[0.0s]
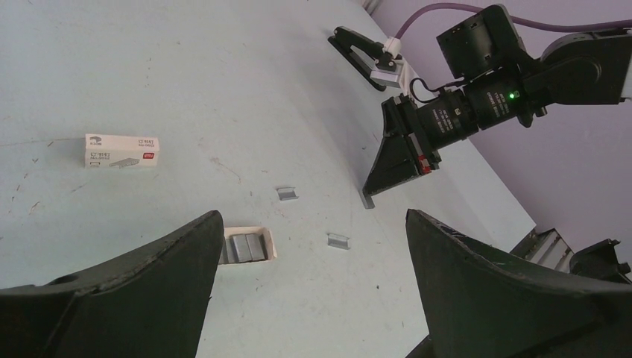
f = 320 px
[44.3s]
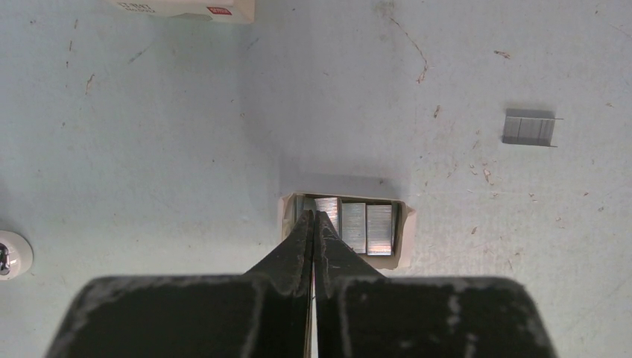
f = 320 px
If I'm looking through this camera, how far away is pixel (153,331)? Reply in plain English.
Around 31 mm.
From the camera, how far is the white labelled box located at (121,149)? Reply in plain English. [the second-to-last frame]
Approximately 263 mm.
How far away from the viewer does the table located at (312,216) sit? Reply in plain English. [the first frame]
That's 368 mm.
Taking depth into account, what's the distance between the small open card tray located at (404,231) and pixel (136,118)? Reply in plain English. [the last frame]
Estimated: 148 mm.
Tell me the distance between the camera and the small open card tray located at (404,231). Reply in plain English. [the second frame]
Roughly 154 mm from the viewpoint.
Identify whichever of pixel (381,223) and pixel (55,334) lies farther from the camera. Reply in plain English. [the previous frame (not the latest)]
Pixel (381,223), I'd say.
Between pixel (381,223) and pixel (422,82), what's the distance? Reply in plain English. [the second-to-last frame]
About 491 mm apart.
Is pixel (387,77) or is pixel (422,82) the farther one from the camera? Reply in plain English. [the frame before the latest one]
Pixel (422,82) is the more distant one.
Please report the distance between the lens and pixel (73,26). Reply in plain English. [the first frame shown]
About 343 mm.
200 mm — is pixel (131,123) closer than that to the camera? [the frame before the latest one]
No
